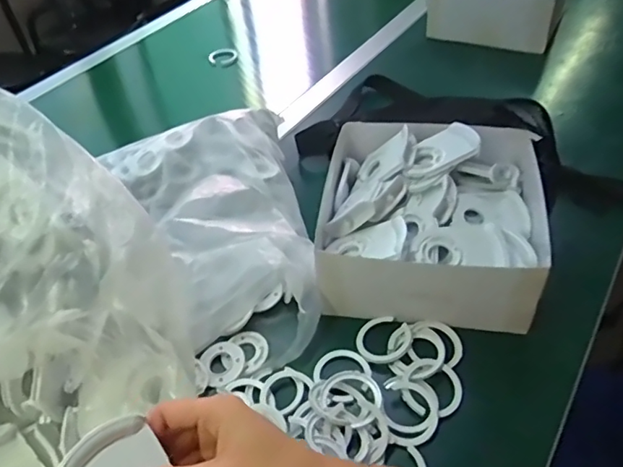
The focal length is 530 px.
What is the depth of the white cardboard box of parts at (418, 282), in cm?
54.3
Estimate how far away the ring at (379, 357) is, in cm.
49.2
